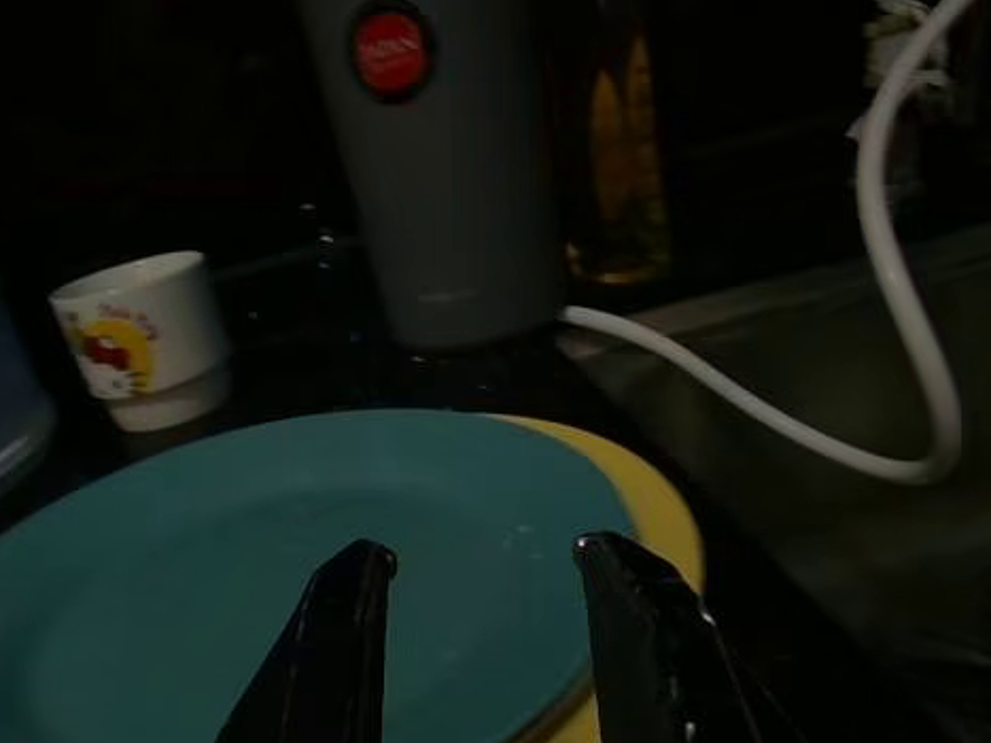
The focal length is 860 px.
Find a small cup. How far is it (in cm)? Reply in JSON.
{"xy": [136, 319], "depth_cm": 43.2}
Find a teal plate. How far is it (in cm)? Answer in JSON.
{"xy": [43, 710], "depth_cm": 23.3}
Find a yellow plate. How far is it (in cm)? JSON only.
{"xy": [561, 741], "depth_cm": 17.5}
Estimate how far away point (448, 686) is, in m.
0.204
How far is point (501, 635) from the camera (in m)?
0.217
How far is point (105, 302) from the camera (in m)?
0.428
